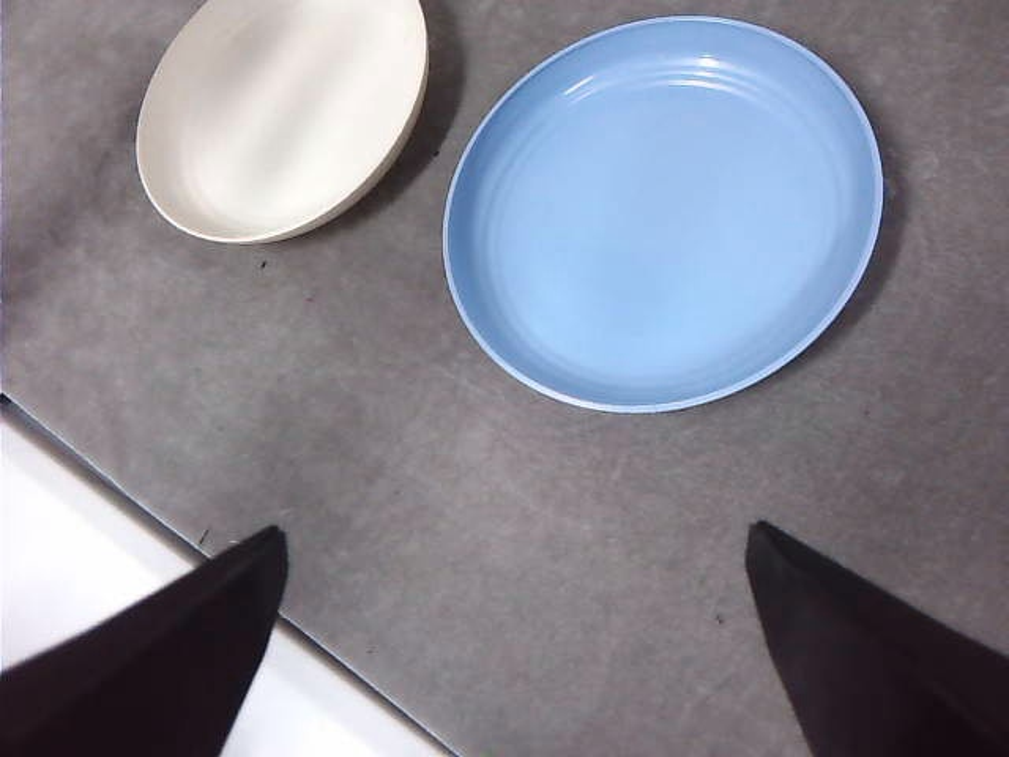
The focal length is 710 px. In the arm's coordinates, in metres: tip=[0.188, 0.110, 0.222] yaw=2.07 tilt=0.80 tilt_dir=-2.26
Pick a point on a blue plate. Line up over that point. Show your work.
Blue plate: pixel (664, 212)
Where the gripper would land: (684, 606)
Error right in the image: about 0.006 m, after correcting for the viewing angle (in raw pixels, the point is left of the landing spot)
Error up in the image: about 0.182 m
Image right, in the arm's axes = (cos(yaw), sin(yaw)) = (cos(2.07), sin(2.07)) = (-0.479, 0.878)
Image up, in the arm's axes = (-sin(yaw), cos(yaw)) = (-0.878, -0.479)
Move = error right * image right + error up * image up = 0.006 * (-0.479, 0.878) + 0.182 * (-0.878, -0.479) = (-0.163, -0.082) m
Target = tip + move = (0.188, 0.110) + (-0.163, -0.082) = (0.025, 0.028) m
Length of the move = sqrt((-0.163)^2 + (-0.082)^2) = 0.182 m
Already lined up (within 0.02 m)? 0.182 >= 0.02, so no
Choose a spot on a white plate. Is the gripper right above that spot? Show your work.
White plate: pixel (281, 103)
Where the gripper would land: (684, 606)
Error right in the image: about -0.220 m
Error up in the image: about 0.298 m
Image right, in the arm's axes = (cos(yaw), sin(yaw)) = (cos(2.07), sin(2.07)) = (-0.479, 0.878)
Image up, in the arm's axes = (-sin(yaw), cos(yaw)) = (-0.878, -0.479)
Move = error right * image right + error up * image up = -0.220 * (-0.479, 0.878) + 0.298 * (-0.878, -0.479) = (-0.156, -0.336) m
Target = tip + move = (0.188, 0.110) + (-0.156, -0.336) = (0.032, -0.226) m
Length of the move = sqrt((-0.156)^2 + (-0.336)^2) = 0.370 m
Lined up (within 0.02 m)? 0.370 >= 0.02, so no
